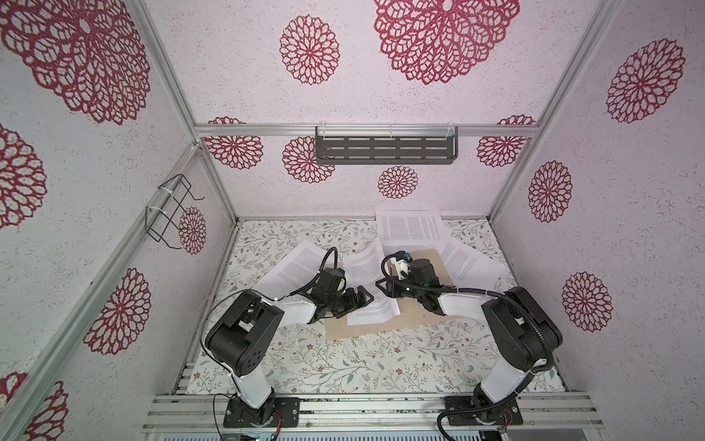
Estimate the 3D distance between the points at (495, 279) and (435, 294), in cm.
45.5
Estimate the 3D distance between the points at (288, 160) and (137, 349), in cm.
75.9
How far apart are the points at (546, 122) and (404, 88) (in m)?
0.497
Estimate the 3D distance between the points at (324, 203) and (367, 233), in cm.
23.7
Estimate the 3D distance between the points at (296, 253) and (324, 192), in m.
0.291
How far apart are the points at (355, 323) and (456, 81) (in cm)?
83.4
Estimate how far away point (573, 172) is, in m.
0.839
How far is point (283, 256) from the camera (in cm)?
110.2
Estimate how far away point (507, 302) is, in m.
0.543
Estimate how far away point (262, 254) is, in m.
1.108
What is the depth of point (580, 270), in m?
0.814
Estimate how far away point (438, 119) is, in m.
0.937
